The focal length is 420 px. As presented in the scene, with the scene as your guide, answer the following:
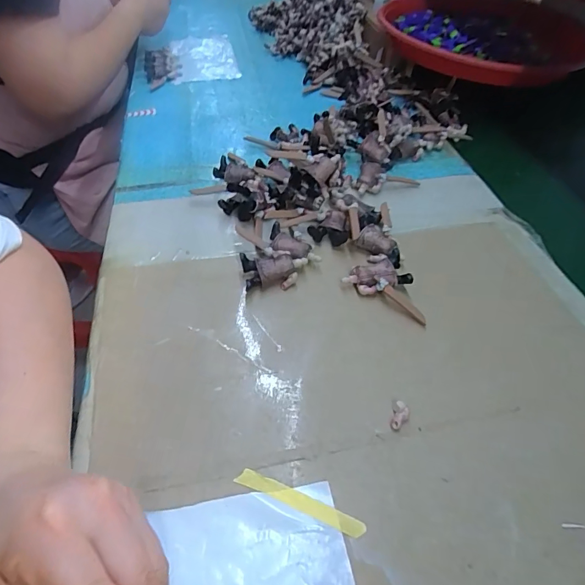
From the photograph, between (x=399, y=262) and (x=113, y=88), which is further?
(x=113, y=88)

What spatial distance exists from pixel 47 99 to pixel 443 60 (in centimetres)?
50.2

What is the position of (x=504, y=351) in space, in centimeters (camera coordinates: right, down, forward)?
(16.7, 4.5, 34.2)

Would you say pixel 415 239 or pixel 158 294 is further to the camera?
pixel 415 239

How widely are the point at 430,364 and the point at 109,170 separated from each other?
23.82 inches

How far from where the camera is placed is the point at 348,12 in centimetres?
68.0

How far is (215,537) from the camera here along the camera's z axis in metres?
0.252

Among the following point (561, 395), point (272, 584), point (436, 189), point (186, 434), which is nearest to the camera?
point (272, 584)

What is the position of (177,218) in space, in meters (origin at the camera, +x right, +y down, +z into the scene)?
(-0.125, -0.081, 0.440)

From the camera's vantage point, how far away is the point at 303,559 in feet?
0.821

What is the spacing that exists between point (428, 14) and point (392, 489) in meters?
0.675

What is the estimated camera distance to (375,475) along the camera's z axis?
0.283 meters

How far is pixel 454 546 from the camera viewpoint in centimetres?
26.1

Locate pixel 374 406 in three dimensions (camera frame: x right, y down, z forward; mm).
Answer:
(60, 82, 314)

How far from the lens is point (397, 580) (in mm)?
248

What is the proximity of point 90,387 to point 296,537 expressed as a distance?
0.594 feet

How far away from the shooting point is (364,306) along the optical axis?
14.70 inches

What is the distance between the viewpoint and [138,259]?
395 mm

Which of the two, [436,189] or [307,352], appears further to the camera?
[436,189]

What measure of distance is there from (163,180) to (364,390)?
13.12 inches

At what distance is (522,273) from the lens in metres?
0.392

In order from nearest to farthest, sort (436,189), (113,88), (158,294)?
1. (158,294)
2. (436,189)
3. (113,88)

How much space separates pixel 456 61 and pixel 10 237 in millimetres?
522
